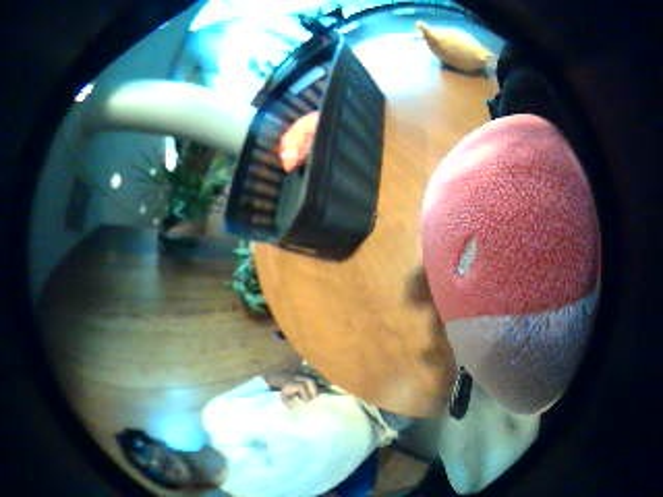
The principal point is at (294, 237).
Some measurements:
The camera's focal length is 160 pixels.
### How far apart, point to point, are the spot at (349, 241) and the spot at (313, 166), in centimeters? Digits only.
10.3

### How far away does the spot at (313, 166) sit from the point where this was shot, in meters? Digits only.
0.151

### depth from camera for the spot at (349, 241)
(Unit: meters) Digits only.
0.199

